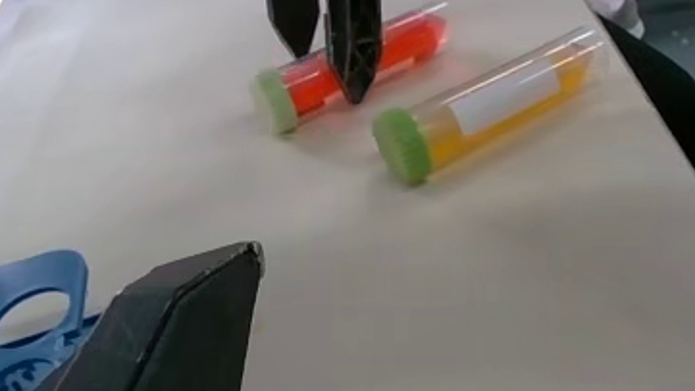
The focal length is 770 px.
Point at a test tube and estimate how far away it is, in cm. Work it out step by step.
Position in the image: (424, 137)
Opposite edges: (482, 76), (509, 131)
Apparent span = √((509 - 482)² + (131 - 76)²) = 61 px
Actual span ≈ 3.0 cm
Depth = focal length · actual span / apparent span = 770 · 3.0 / 61 = 37.9 cm
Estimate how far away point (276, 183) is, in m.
0.386
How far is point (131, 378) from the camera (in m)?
0.066
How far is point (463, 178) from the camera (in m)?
0.360
